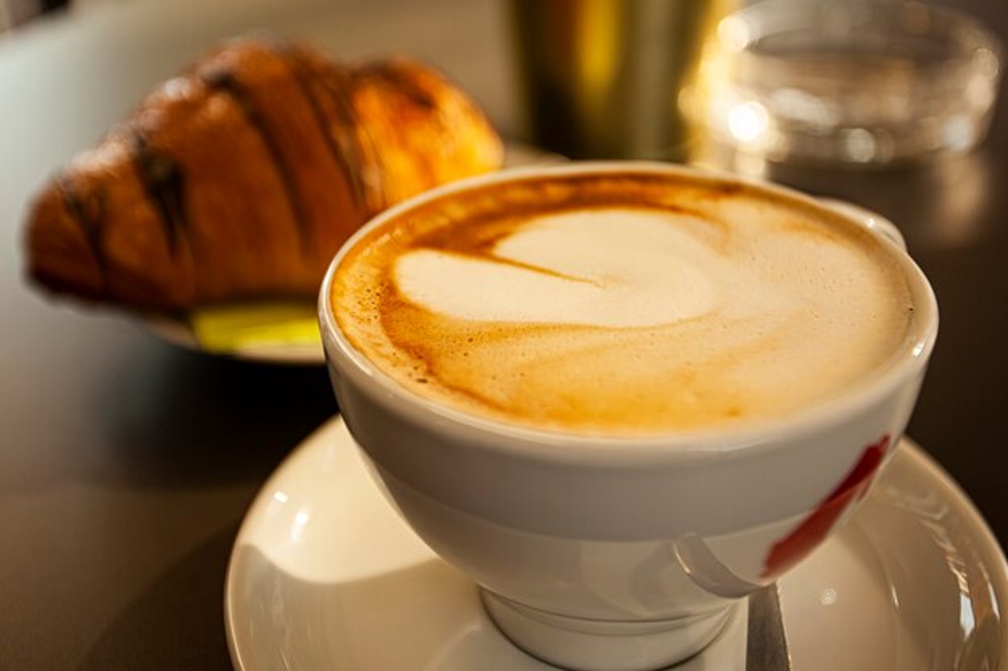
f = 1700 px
How long is the cup rim at 656,441, measured along its longest visible side? A rough figure will do.
10cm
Tell me if the croissant is wider than 5cm. Reply YES or NO.
YES
